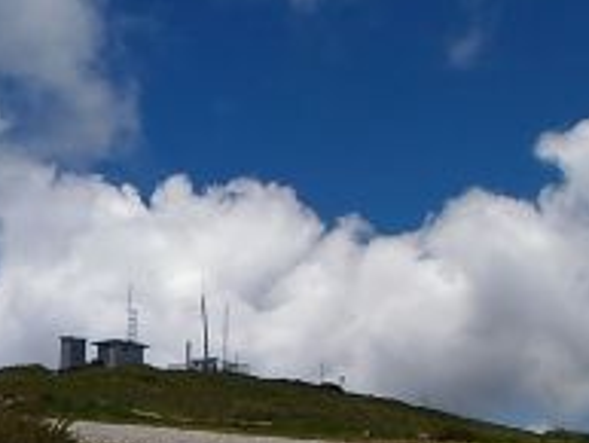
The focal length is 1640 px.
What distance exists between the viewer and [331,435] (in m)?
34.8

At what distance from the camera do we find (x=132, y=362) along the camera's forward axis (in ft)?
238

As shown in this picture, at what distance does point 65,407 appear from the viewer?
40.7 m

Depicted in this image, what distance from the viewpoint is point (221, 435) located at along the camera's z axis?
106ft

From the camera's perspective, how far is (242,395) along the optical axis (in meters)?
58.8

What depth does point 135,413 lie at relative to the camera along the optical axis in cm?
4130

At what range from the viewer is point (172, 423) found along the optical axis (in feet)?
126
